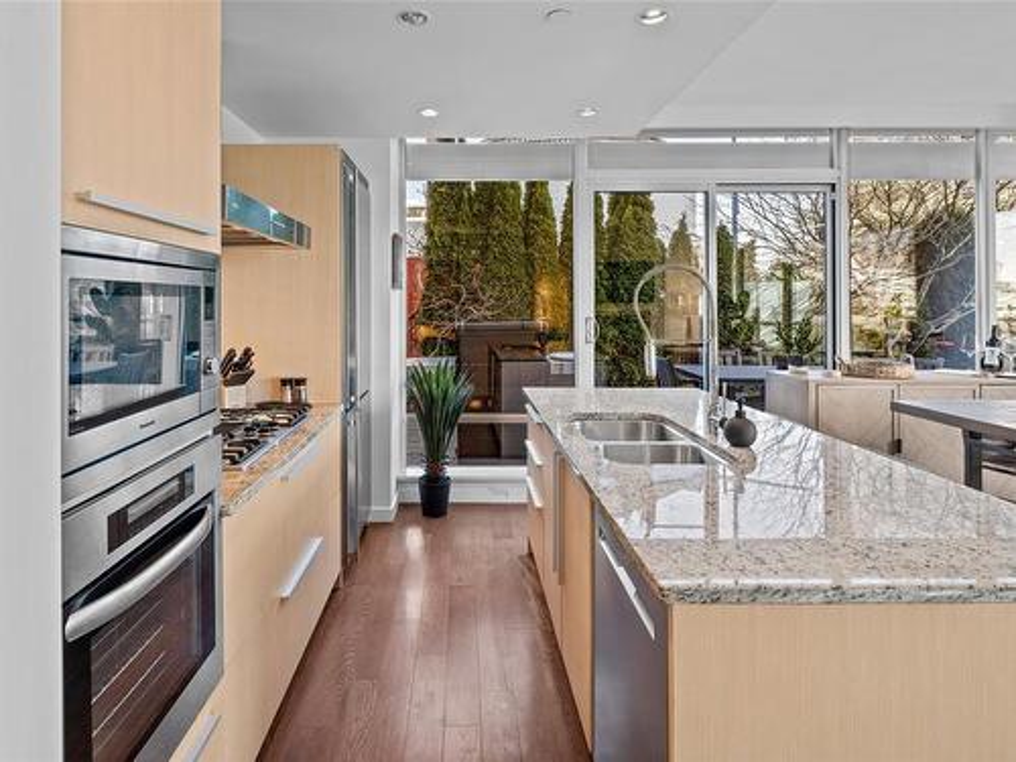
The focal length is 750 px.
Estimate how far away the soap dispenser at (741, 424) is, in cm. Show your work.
Edges: (740, 397), (740, 448)
Actual span ≈ 13.8 cm
Span in the image = 448 - 397 = 51 px
Distance = focal length · actual span / span in the image = 750 · 13.8 / 51 = 202.9 cm
